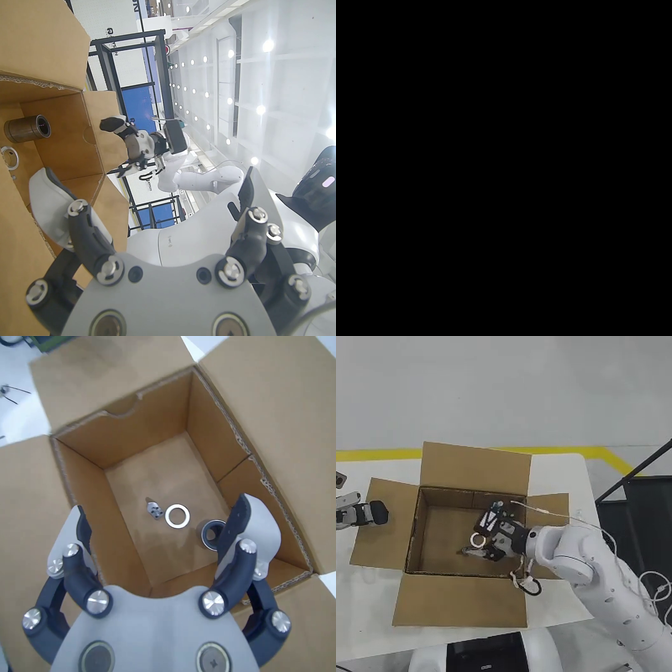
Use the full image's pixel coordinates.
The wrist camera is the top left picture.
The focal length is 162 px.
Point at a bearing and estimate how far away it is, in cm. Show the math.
Position in the image: (26, 129)
Edge pixels: (24, 117), (29, 140)
Span in the image = sqrt((29 - 24)^2 + (140 - 117)^2) = 24 px
Physical span: about 5.0 cm
Depth = focal length * physical span / span in the image = 162 * 5.0 / 24 = 33.8 cm
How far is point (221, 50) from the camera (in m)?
5.99
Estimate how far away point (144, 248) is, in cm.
51.8
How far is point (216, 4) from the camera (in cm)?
513.6
